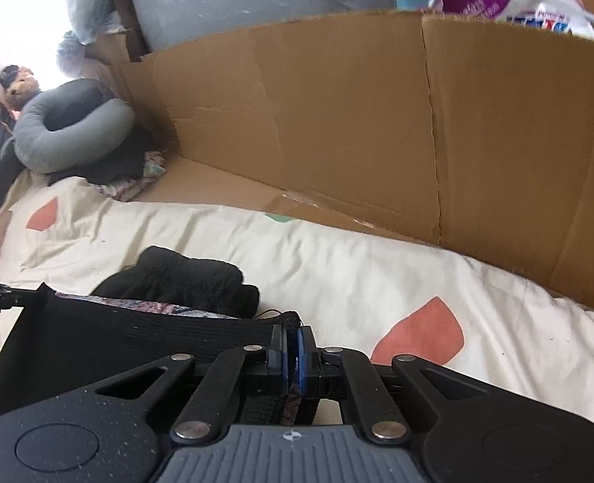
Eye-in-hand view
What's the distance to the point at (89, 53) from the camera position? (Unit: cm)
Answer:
55.0 centimeters.
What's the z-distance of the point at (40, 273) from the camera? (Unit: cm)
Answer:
39.3 centimeters.
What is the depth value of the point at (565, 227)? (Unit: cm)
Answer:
18.8 centimeters.
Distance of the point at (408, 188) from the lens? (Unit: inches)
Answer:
11.5 inches.
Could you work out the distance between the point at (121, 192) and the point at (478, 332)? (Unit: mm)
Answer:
568 millimeters.
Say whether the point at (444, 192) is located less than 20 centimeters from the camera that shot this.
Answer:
Nope.
